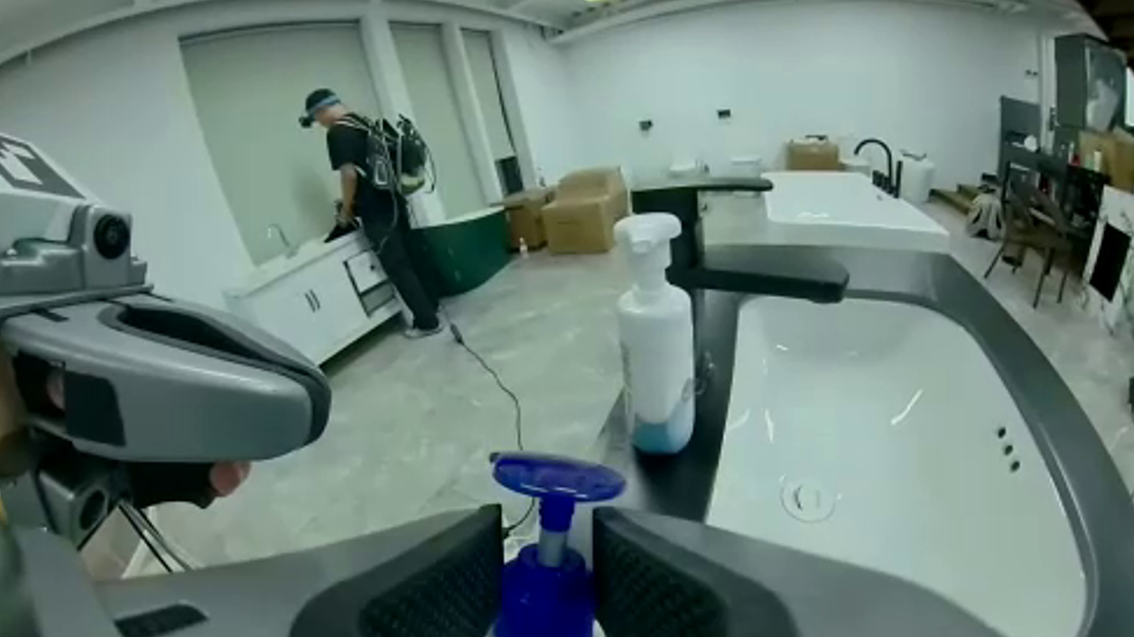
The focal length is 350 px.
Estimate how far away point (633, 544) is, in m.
0.083
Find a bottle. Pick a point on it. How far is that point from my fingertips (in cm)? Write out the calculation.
Where the fingertips would meet: pixel (525, 502), depth ≈ 10.7 cm
Bottle: pixel (656, 323), depth ≈ 20.7 cm
Forward = object depth - fingertip depth = 20.7 - 10.7 = 10.0 cm
Right of the fingertips ≈ 7.3 cm
Down from the fingertips ≈ -6.1 cm
Distance = √(forward² + right² + down²) = √(10.0² + 7.3² + (-6.1)²) = 13.8 cm
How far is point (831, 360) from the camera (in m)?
0.396
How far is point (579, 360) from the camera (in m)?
1.813
